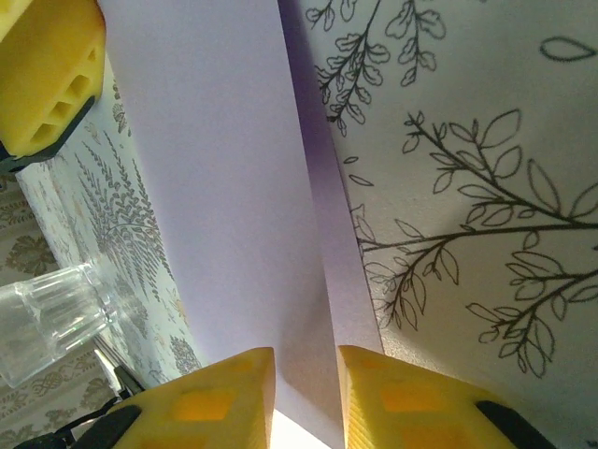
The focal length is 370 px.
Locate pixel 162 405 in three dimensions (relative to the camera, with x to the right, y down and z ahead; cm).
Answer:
(-2.5, 3.2, 6.4)

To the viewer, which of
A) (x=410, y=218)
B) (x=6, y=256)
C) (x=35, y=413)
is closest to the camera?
(x=410, y=218)

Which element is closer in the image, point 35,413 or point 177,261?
point 177,261

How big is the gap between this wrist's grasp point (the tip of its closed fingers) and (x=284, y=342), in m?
0.028

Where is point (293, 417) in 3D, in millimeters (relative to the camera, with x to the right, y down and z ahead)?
(-3, 74, 140)

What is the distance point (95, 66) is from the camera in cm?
13.6

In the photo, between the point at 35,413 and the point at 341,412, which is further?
the point at 35,413

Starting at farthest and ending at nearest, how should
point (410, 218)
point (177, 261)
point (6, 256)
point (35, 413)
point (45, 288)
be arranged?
point (35, 413) > point (6, 256) > point (45, 288) > point (177, 261) > point (410, 218)

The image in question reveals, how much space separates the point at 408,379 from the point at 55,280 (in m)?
0.350

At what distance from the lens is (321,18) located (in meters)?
0.065

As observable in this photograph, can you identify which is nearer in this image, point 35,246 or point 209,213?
point 209,213

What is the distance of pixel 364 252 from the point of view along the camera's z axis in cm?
7.9

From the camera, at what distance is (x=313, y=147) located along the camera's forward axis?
3.05 inches

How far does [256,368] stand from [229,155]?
0.183 ft

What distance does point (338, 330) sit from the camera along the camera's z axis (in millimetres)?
96

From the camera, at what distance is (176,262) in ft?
0.541

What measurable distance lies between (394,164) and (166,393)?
60 mm

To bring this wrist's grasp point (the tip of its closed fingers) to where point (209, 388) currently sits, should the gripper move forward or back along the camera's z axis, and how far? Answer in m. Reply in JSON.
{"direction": "back", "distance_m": 0.023}

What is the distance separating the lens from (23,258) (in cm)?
56.7

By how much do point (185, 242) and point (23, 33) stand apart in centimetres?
8.5

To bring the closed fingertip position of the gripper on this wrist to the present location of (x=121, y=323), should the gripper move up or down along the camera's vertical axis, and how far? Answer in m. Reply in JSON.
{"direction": "down", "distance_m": 0.057}

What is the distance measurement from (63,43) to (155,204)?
0.213ft

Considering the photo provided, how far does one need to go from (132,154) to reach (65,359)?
0.621 meters

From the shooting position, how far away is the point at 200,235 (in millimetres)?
134

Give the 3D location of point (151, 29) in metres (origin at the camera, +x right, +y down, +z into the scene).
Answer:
(-0.044, -0.057, 0.105)

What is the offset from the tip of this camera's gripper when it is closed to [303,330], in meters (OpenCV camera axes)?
(-0.001, -0.004, 0.016)

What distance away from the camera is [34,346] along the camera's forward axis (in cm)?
29.8
